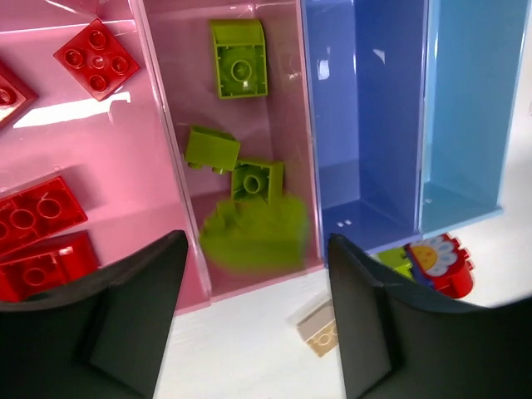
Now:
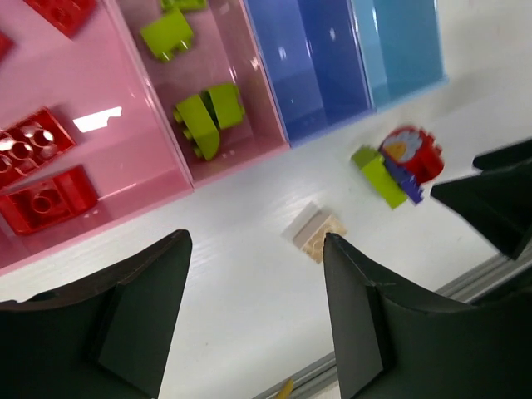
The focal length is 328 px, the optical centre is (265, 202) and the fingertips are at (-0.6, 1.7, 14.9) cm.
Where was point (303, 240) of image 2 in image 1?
[308, 333]
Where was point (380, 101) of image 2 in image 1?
[429, 228]
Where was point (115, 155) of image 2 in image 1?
[127, 225]
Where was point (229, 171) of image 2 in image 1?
[253, 288]
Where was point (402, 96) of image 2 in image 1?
[454, 224]
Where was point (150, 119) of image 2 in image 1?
[174, 193]
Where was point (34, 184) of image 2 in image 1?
[30, 256]
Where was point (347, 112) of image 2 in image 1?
[387, 225]
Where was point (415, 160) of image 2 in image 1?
[445, 278]
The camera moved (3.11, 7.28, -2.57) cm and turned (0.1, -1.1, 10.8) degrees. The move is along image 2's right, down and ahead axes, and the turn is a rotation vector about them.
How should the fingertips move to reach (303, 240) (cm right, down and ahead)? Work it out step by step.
Match in image 1: (308, 333)
Lens distortion: small
With the camera's turn undone = (308, 333) rotated by (-0.1, 1.1, -10.8) degrees = (338, 323)
Shift in y = 323 − 240 = 83 px
Pixels from centre = 323 − 202 = 121 px
Depth = (focal length × move down − pixels from centre × move ahead) / shift = (328 × 7.28 − 121 × (-2.57)) / 83 = (2387.84 − (-310.97)) / 83 = 2698.81 / 83 = 32.5 cm
Right of the camera = (x − centre x) × depth / focal length = (303 − 265) × 32.5 / 328 = 3.8 cm
Down from the camera = (y − centre y) × depth / focal length = (240 − 202) × 32.5 / 328 = 3.8 cm
Offset = (right, down, depth) − fingertips = (3.8, 3.8, 32.5) − (-0.6, 1.7, 14.9) = (4.4, 2.1, 17.6) cm
Between the fingers? no
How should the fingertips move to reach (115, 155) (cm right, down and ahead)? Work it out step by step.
Match in image 1: (127, 225)
Lens distortion: small
With the camera's turn undone = (127, 225) rotated by (-0.1, 1.1, -10.8) degrees = (141, 250)
Shift in y = 250 − 155 = 95 px
Pixels from centre = 250 − 202 = 48 px
Depth = (focal length × move down − pixels from centre × move ahead) / shift = (328 × 7.28 − 48 × (-2.57)) / 95 = (2387.84 − (-123.36)) / 95 = 2511.2 / 95 = 26.4 cm
Right of the camera = (x − centre x) × depth / focal length = (115 − 265) × 26.4 / 328 = -12.1 cm
Down from the camera = (y − centre y) × depth / focal length = (155 − 202) × 26.4 / 328 = -3.8 cm
Offset = (right, down, depth) − fingertips = (-12.1, -3.8, 26.4) − (-0.6, 1.7, 14.9) = (-11.5, -5.5, 11.5) cm
Between the fingers? no
